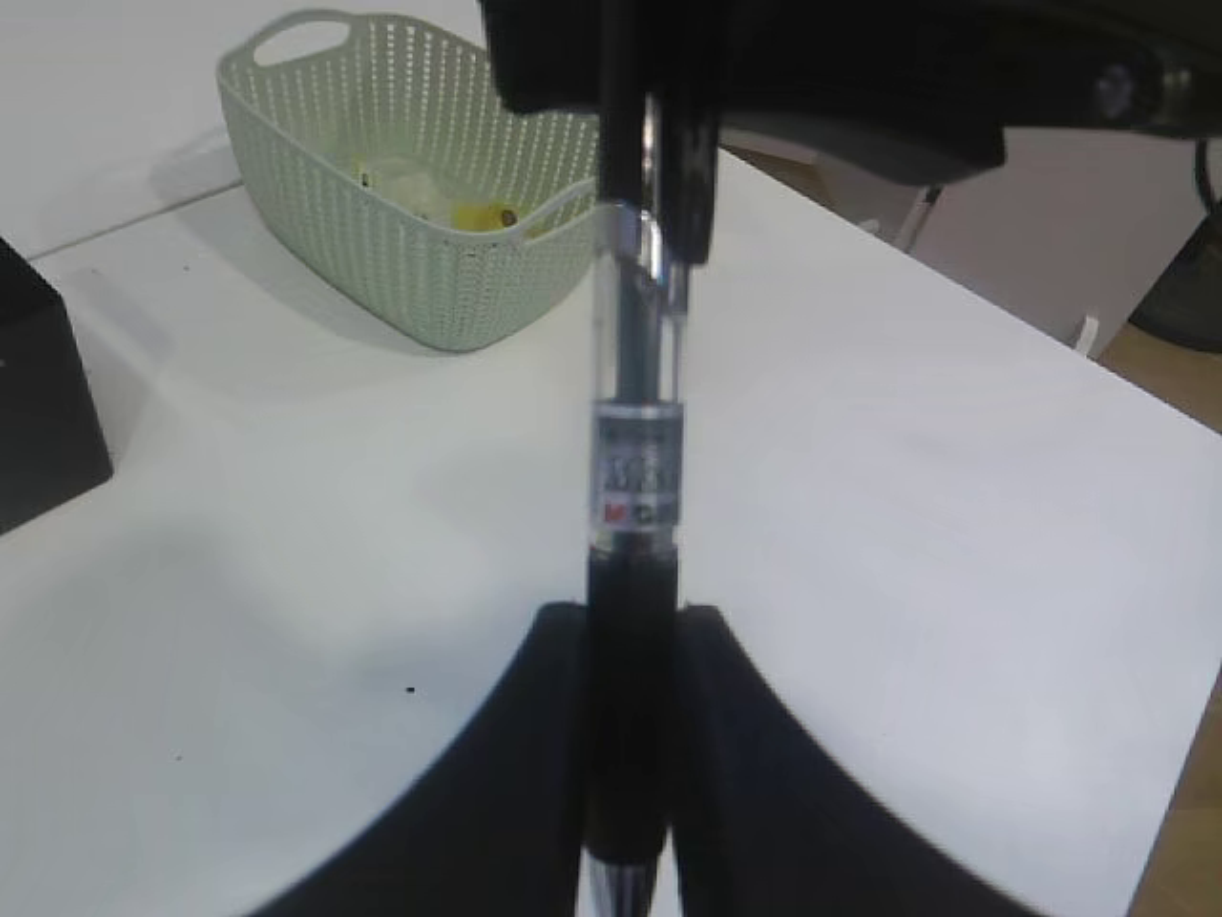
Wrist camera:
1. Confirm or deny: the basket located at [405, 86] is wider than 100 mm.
yes
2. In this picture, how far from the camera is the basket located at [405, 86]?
598 mm
